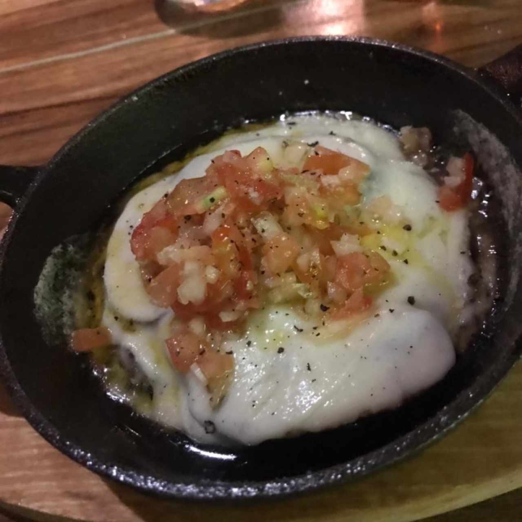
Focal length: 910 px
[INFO] viewer distance to the melted white cheese: 293 mm
[INFO] the melted white cheese grip opening: 115 mm
